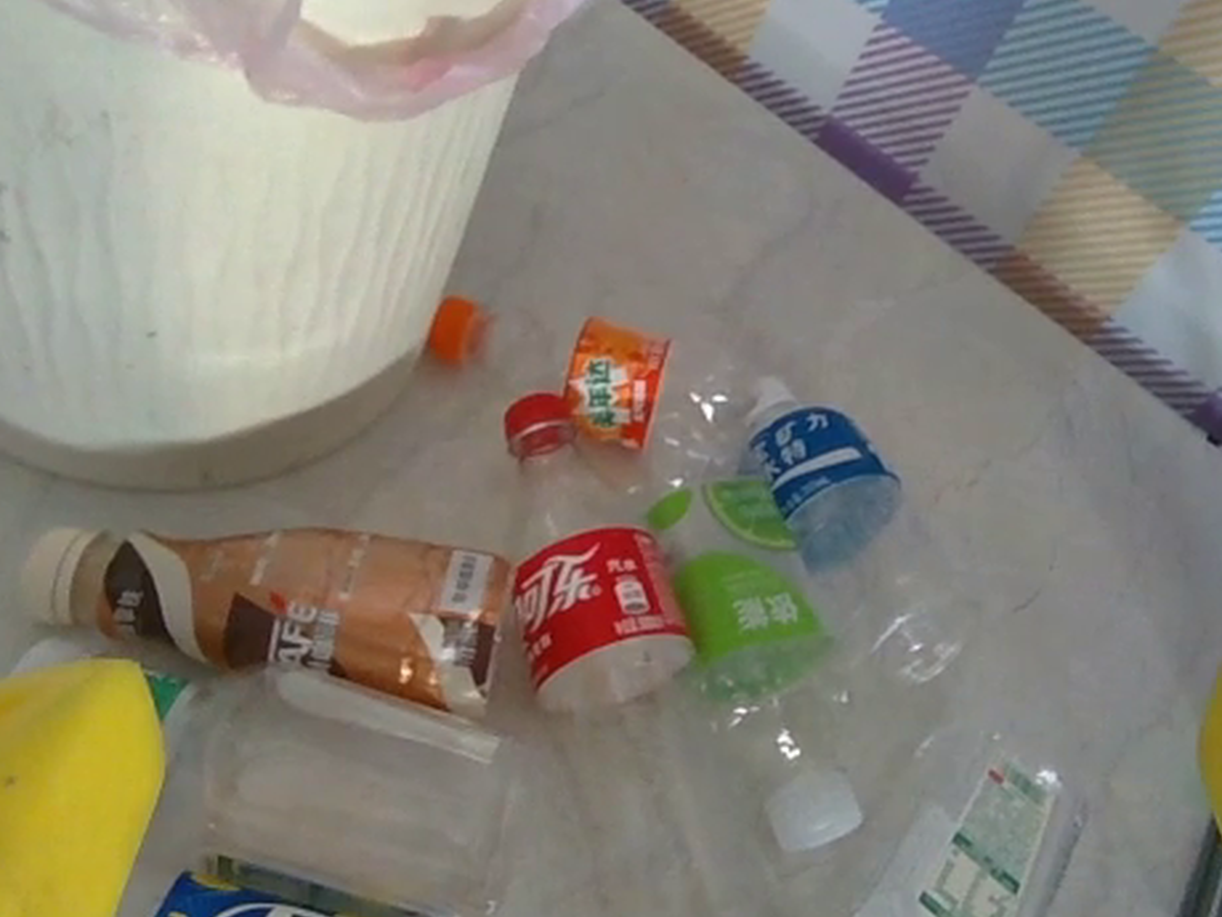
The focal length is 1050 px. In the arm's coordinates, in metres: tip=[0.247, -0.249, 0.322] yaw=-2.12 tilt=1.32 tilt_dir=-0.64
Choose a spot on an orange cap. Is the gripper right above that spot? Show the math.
Orange cap: at (463, 322)
Spot straight below the gripper: below the picture
Offset right in the picture ≈ -0.017 m
Offset up in the picture ≈ 0.323 m
Picture right, in the arm's axes = (cos(yaw), sin(yaw)) = (cos(-2.12), sin(-2.12)) = (-0.522, -0.853)
Picture up, in the arm's axes = (-sin(yaw), cos(yaw)) = (0.853, -0.522)
Move = offset right · picture right + offset up · picture up = -0.017 · (-0.522, -0.853) + 0.323 · (0.853, -0.522) = (0.284, -0.154) m
Goal = tip + move = (0.247, -0.249) + (0.284, -0.154) = (0.531, -0.403) m
Distance to move = √(0.284² + (-0.154)²) = 0.323 m
Lined up (within 0.02 m)? 0.323 ≥ 0.02, so no
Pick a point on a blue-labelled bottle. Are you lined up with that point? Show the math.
Blue-labelled bottle: at (888, 594)
Spot straight below the gripper: below the picture
Offset right in the picture ≈ 0.196 m
Offset up in the picture ≈ 0.228 m
Picture right, in the arm's axes = (cos(yaw), sin(yaw)) = (cos(-2.12), sin(-2.12)) = (-0.522, -0.853)
Picture up, in the arm's axes = (-sin(yaw), cos(yaw)) = (0.853, -0.522)
Move = offset right · picture right + offset up · picture up = 0.196 · (-0.522, -0.853) + 0.228 · (0.853, -0.522) = (0.092, -0.286) m
Goal = tip + move = (0.247, -0.249) + (0.092, -0.286) = (0.339, -0.535) m
Distance to move = √(0.092² + (-0.286)²) = 0.300 m
Lined up (within 0.02 m)? 0.300 ≥ 0.02, so no
